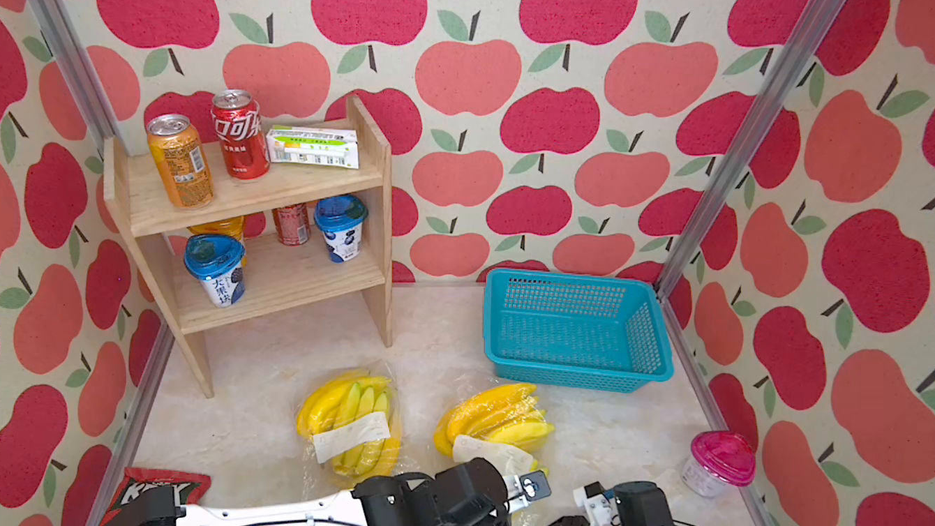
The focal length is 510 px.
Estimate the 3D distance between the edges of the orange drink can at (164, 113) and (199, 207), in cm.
12.4
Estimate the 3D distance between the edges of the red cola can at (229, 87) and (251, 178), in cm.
12.4
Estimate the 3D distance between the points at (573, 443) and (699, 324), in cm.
46.3
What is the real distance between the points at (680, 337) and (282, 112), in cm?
100.3
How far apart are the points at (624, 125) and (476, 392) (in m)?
0.582
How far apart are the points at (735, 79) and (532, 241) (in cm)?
46.5
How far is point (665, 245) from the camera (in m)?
1.186
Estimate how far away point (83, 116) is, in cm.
91.0
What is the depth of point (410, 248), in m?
1.195
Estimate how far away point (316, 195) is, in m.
0.778
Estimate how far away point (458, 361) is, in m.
1.102
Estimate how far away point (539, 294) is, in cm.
114.0
